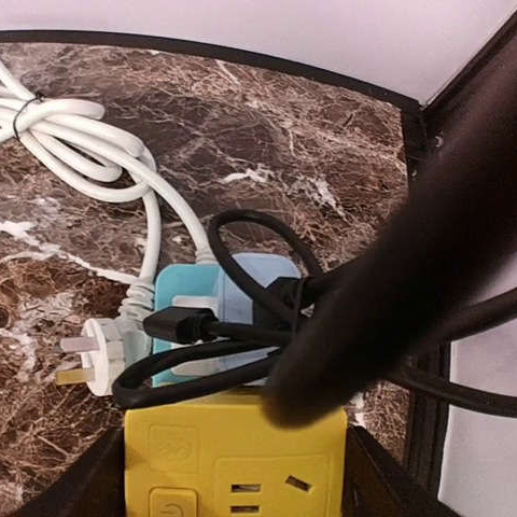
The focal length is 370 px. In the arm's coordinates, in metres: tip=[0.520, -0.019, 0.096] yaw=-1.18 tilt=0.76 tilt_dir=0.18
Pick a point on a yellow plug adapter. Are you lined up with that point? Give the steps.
Yellow plug adapter: at (208, 457)
Spot straight below the gripper: (236, 447)
Offset right in the picture ≈ -0.009 m
Offset up in the picture ≈ 0.001 m
Picture right, in the arm's axes = (cos(yaw), sin(yaw)) = (cos(-1.18), sin(-1.18)) = (0.381, -0.925)
Picture up, in the arm's axes = (-sin(yaw), cos(yaw)) = (0.925, 0.381)
Move = offset right × picture right + offset up × picture up = -0.009 × (0.381, -0.925) + 0.001 × (0.925, 0.381) = (-0.003, 0.009) m
New position = tip + move = (0.520, -0.019) + (-0.003, 0.009) = (0.517, -0.010) m
Length of the move = √((-0.003)² + 0.009²) = 0.009 m
Lined up (within 0.02 m)? 0.009 < 0.02, so yes
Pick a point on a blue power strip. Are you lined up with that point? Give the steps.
Blue power strip: at (179, 280)
Spot straight below the gripper: (236, 447)
Offset right in the picture ≈ -0.015 m
Offset up in the picture ≈ 0.060 m
Picture right, in the arm's axes = (cos(yaw), sin(yaw)) = (cos(-1.18), sin(-1.18)) = (0.381, -0.925)
Picture up, in the arm's axes = (-sin(yaw), cos(yaw)) = (0.925, 0.381)
Move = offset right × picture right + offset up × picture up = -0.015 × (0.381, -0.925) + 0.060 × (0.925, 0.381) = (0.050, 0.037) m
New position = tip + move = (0.520, -0.019) + (0.050, 0.037) = (0.570, 0.018) m
Length of the move = √(0.050² + 0.037²) = 0.062 m
Lined up (within 0.02 m)? 0.062 ≥ 0.02, so no
